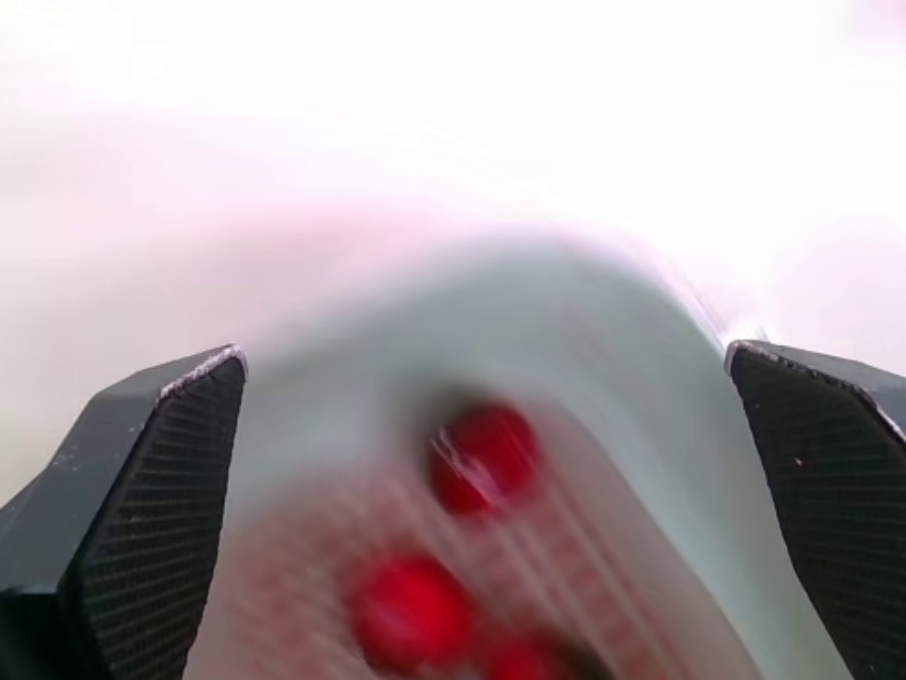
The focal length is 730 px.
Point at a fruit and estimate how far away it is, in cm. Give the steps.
Position in the image: (410, 611)
Endpoints: (349, 613), (474, 613)
Apparent span = 474 - 349 = 125 px
Real span ≈ 3.1 cm
Distance = focal length × real span / apparent span = 730 × 3.1 / 125 = 18.1 cm
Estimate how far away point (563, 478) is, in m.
0.192
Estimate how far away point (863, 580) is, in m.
0.072
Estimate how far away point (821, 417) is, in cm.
7.9
